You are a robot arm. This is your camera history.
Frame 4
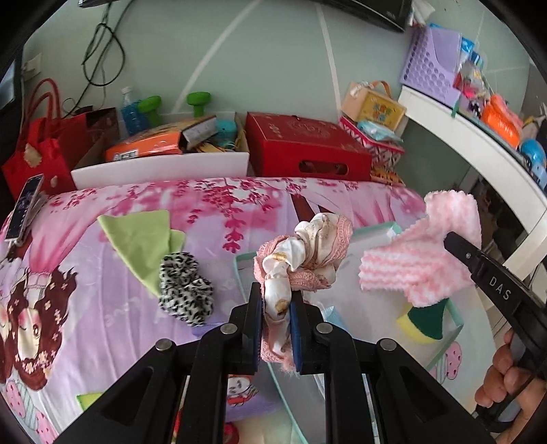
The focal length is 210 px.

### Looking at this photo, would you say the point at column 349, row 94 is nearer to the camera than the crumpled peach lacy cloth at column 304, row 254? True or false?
false

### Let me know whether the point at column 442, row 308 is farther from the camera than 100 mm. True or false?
true

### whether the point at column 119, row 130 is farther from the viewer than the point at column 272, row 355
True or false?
true

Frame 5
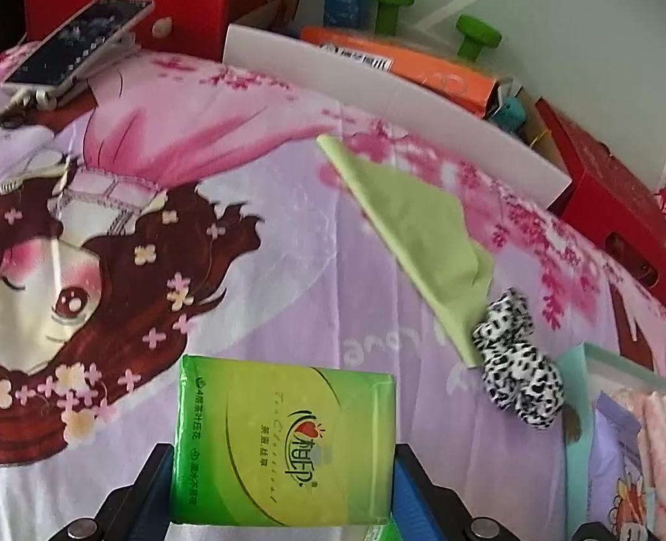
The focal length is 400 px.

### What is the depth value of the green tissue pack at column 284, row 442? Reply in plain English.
The camera sees the green tissue pack at column 284, row 442 at a depth of 95 mm.

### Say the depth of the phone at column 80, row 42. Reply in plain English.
The distance between the camera and the phone at column 80, row 42 comes out to 268 mm.

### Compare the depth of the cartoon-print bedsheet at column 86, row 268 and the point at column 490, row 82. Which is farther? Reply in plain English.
Between the cartoon-print bedsheet at column 86, row 268 and the point at column 490, row 82, the one lying at greater depth is the point at column 490, row 82.

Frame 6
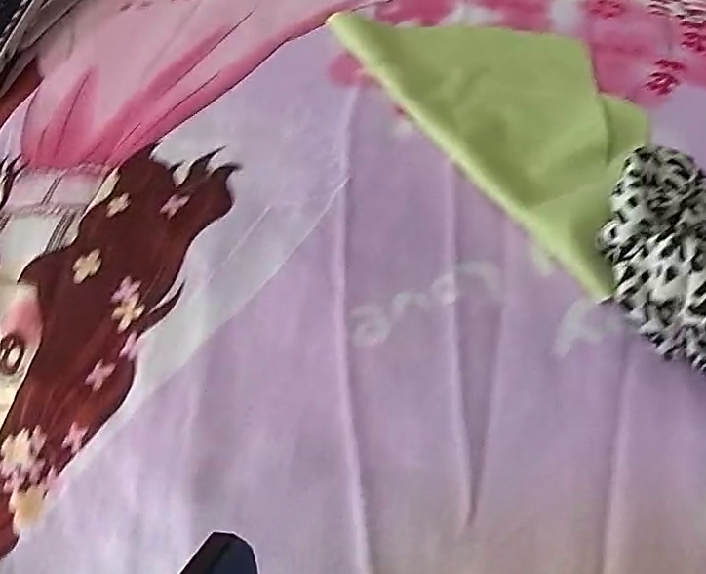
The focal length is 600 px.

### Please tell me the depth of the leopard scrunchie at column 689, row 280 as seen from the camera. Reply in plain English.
The leopard scrunchie at column 689, row 280 lies at roughly 146 mm from the camera.

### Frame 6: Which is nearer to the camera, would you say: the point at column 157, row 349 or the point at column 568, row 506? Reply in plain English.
Weighing the point at column 157, row 349 against the point at column 568, row 506 for camera distance, the nearer is the point at column 568, row 506.

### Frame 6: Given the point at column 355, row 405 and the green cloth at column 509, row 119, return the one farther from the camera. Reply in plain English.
Between the point at column 355, row 405 and the green cloth at column 509, row 119, the greater distance from the camera belongs to the green cloth at column 509, row 119.

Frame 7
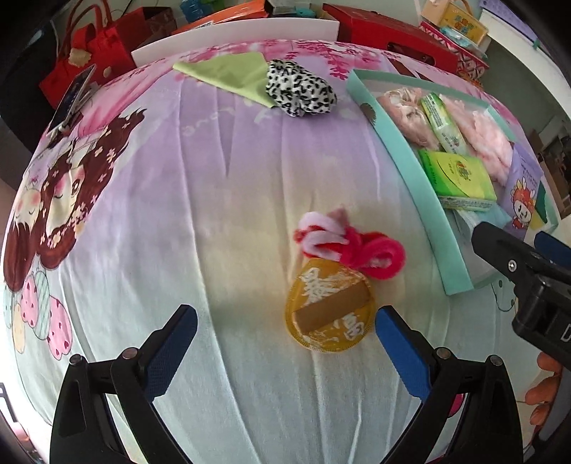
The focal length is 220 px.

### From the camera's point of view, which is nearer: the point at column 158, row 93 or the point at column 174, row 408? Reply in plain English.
Between the point at column 158, row 93 and the point at column 174, row 408, the one closer to the camera is the point at column 174, row 408.

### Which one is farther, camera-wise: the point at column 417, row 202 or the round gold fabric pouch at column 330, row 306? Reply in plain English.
Between the point at column 417, row 202 and the round gold fabric pouch at column 330, row 306, the one lying at greater depth is the point at column 417, row 202.

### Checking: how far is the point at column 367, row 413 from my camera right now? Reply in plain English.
From the lens, the point at column 367, row 413 is about 102 mm away.

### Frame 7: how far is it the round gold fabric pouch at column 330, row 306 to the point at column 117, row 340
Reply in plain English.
The distance from the round gold fabric pouch at column 330, row 306 to the point at column 117, row 340 is 146 mm.

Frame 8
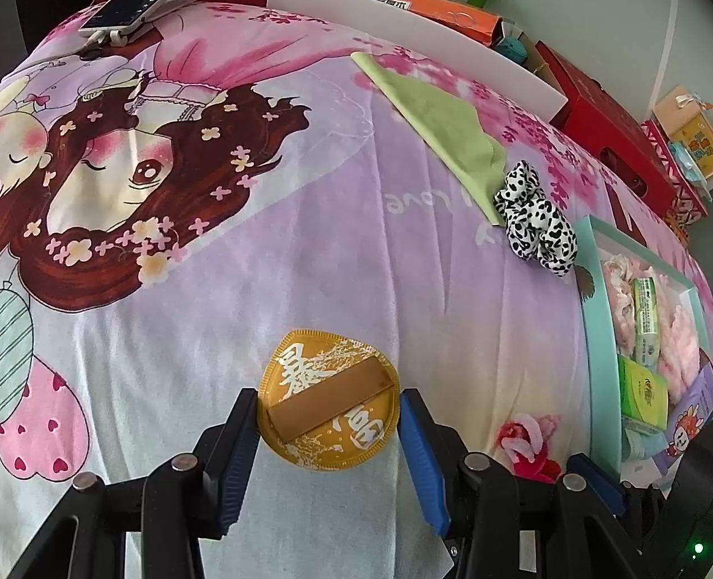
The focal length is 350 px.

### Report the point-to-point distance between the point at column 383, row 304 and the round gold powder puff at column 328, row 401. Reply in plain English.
The distance separating the point at column 383, row 304 and the round gold powder puff at column 328, row 401 is roughly 74 mm.

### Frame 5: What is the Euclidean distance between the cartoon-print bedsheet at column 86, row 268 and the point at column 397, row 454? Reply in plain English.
Straight-line distance, the cartoon-print bedsheet at column 86, row 268 to the point at column 397, row 454: 177 mm.

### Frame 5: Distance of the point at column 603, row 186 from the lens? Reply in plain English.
The distance between the camera and the point at column 603, row 186 comes out to 443 mm.

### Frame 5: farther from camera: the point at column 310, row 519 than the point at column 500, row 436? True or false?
false

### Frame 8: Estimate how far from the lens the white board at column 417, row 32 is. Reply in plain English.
Along the camera's viewing axis, the white board at column 417, row 32 is 327 mm out.

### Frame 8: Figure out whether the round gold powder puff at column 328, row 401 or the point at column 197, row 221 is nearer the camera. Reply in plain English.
When the point at column 197, row 221 and the round gold powder puff at column 328, row 401 are compared by distance to the camera, the closer is the round gold powder puff at column 328, row 401.

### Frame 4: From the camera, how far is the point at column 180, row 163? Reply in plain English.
The point at column 180, row 163 is at a depth of 364 mm.

